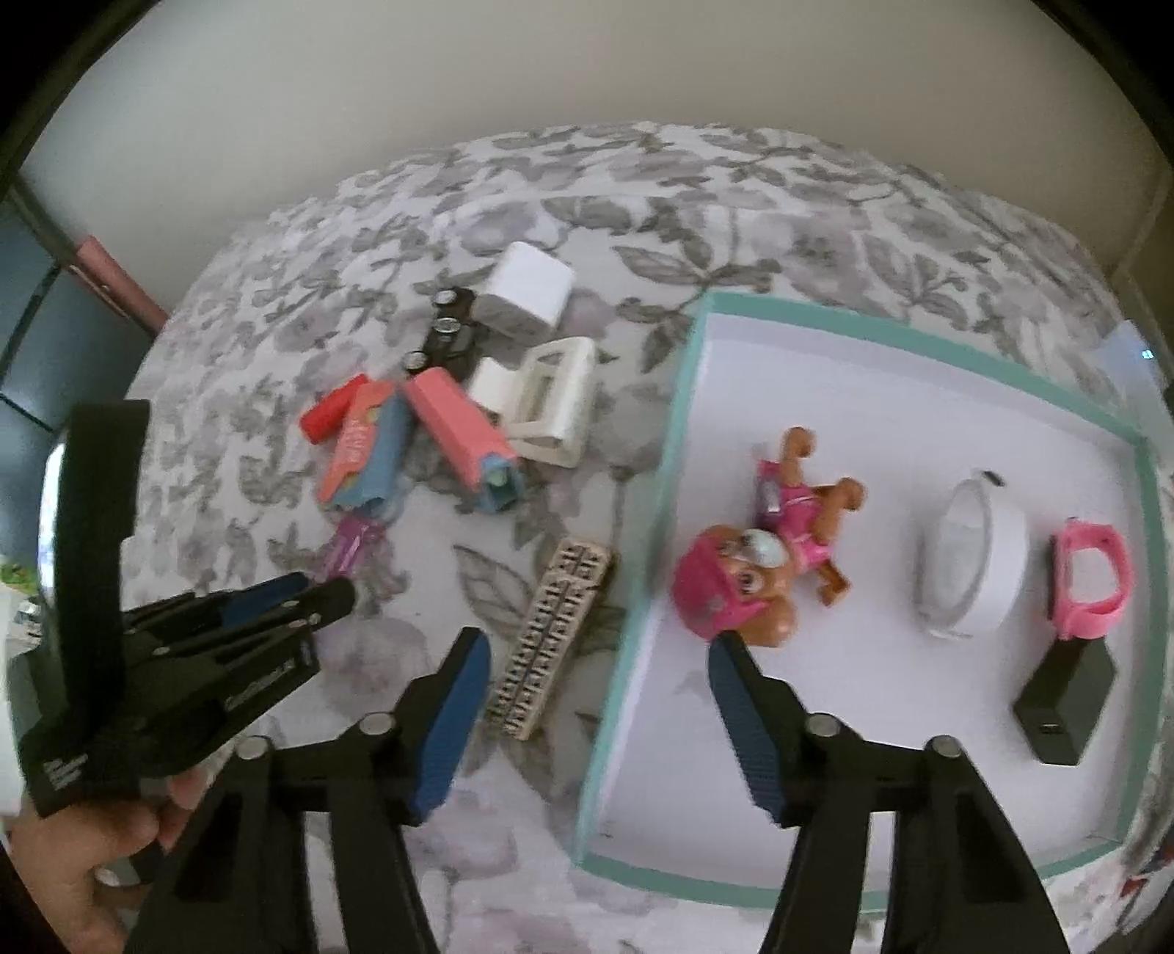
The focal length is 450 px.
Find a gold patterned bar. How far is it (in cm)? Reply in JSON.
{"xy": [551, 635], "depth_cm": 15.9}
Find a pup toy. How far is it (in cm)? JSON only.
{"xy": [749, 580], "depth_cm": 13.2}
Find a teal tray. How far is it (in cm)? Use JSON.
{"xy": [881, 331], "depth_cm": 15.9}
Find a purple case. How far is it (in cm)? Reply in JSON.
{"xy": [351, 547], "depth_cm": 20.4}
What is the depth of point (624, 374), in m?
0.21
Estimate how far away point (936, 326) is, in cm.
18.1
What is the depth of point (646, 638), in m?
0.16
